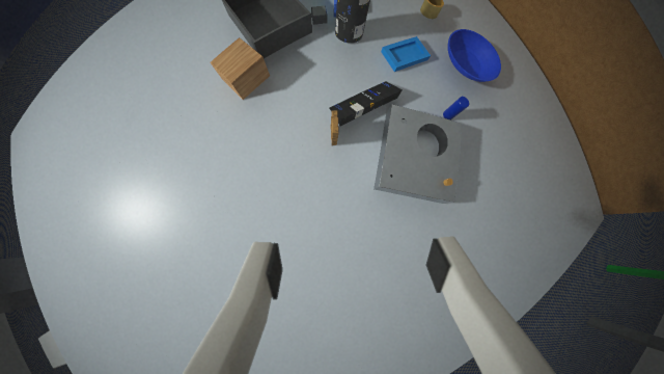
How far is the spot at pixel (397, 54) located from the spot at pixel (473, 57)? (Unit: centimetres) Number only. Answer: 17.3
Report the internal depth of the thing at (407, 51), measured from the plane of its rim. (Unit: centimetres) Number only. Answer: 0.8
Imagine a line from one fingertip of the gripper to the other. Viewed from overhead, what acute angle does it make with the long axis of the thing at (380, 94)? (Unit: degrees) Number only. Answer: 28
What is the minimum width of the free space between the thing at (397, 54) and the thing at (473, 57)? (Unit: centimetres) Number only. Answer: 3.5
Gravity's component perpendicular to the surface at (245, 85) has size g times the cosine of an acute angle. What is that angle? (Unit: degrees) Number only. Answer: 90
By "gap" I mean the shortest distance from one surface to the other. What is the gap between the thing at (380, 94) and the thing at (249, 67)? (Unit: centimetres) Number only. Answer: 12.2
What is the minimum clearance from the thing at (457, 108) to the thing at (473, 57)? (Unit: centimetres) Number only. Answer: 6.8
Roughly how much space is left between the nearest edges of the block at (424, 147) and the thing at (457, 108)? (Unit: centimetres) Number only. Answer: 1.8
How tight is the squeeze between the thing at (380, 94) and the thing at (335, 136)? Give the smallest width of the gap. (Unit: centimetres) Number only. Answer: 0.6
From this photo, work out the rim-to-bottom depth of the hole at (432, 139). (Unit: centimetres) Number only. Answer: 3.5
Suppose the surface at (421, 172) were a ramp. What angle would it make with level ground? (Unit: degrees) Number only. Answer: 0
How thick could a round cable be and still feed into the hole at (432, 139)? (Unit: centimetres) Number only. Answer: 5.3
